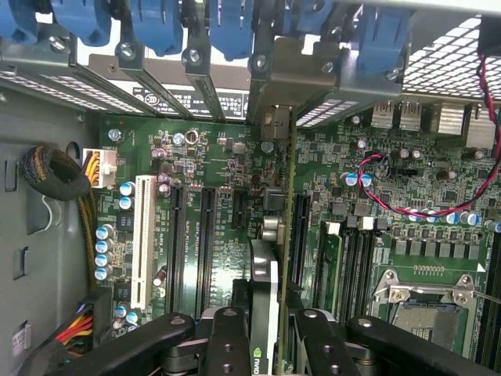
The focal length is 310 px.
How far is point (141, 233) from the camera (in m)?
0.196
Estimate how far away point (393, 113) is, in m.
0.191
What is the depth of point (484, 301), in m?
0.219
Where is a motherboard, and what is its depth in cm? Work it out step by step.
Location: (213, 182)
Opposite edges: (99, 216), (493, 241)
Apparent size = √((493 - 99)² + (241 - 216)²) = 395 px
Real size ≈ 27.3 cm
Depth = focal length × real size / apparent size = 310 × 27.3 / 395 = 21.4 cm
